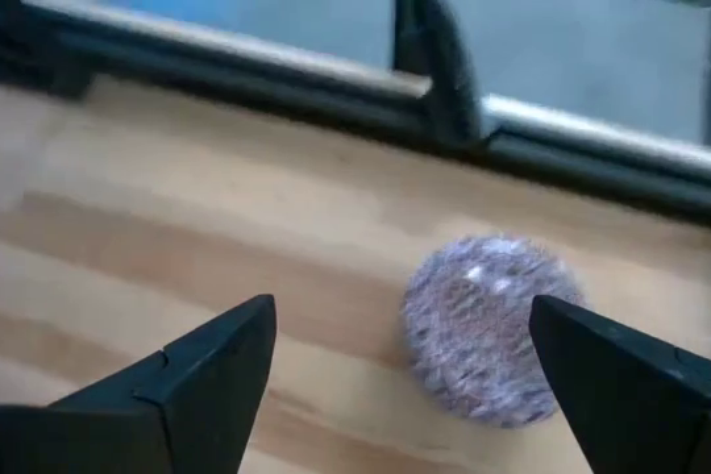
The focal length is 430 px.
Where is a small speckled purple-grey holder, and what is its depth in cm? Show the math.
Location: (491, 328)
Endpoints: (462, 416), (512, 238)
Size in the image = √((512 - 462)² + (416 - 238)²) = 185 px
Actual size ≈ 6.2 cm
Distance from the camera = focal length × actual size / size in the image = 430 × 6.2 / 185 = 14.4 cm
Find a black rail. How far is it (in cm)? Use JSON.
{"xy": [336, 86], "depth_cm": 20.3}
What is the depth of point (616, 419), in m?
0.076
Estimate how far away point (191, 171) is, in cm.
20.3
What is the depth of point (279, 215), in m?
0.194
